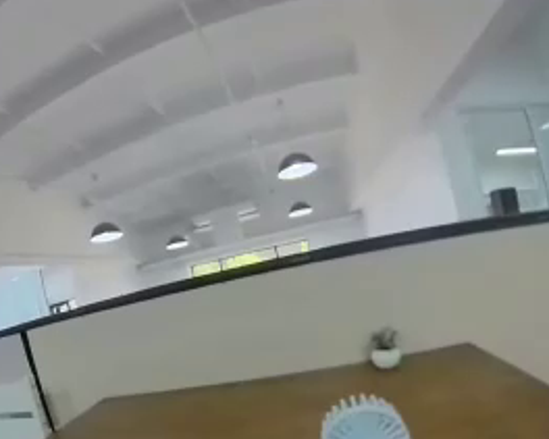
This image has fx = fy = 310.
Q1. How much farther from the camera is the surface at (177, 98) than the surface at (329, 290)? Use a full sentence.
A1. From the viewpoint, the surface at (177, 98) is farther than the surface at (329, 290) by approximately 3.63 m.

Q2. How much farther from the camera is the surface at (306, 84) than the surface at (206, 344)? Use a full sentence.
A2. From the viewpoint, the surface at (306, 84) is farther than the surface at (206, 344) by approximately 3.91 m.

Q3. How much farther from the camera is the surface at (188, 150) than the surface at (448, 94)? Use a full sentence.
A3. From the viewpoint, the surface at (188, 150) is farther than the surface at (448, 94) by approximately 2.54 m.

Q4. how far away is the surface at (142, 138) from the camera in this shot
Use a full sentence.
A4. The surface at (142, 138) lies at roughly 4.59 m from the camera.

